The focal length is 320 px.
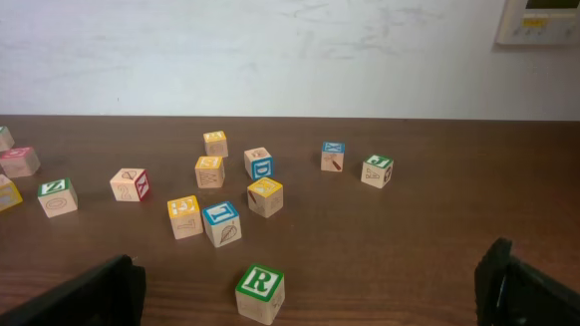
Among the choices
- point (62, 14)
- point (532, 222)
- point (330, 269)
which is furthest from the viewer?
point (62, 14)

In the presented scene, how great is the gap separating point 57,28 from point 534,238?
76.3 cm

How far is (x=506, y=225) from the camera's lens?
359 millimetres

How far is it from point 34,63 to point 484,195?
766mm

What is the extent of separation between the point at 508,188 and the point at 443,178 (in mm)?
80

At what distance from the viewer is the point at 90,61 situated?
1.899 ft

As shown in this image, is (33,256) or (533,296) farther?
(33,256)

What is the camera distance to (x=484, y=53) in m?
0.554

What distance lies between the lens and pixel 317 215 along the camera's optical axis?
0.376 meters

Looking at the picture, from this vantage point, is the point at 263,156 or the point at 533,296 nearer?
the point at 533,296

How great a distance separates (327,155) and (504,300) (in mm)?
371

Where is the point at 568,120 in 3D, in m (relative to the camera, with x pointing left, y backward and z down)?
(-0.538, -0.610, -0.083)

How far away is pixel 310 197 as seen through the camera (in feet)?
1.332

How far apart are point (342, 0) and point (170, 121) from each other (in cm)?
37.4

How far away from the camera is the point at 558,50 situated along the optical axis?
55.0cm

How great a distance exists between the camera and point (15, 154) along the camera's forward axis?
1.452 feet

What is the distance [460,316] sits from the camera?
0.266 metres

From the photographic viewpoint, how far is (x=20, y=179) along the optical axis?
0.445 m

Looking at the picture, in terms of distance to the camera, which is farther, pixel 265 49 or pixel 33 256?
pixel 265 49

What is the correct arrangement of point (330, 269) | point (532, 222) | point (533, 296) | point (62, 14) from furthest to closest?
point (62, 14)
point (532, 222)
point (330, 269)
point (533, 296)

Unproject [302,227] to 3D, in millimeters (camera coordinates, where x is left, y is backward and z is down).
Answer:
(-14, -359, 72)

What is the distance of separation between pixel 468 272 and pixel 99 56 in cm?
64.7

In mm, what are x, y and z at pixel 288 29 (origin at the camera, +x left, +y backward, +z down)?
(3, -542, -226)
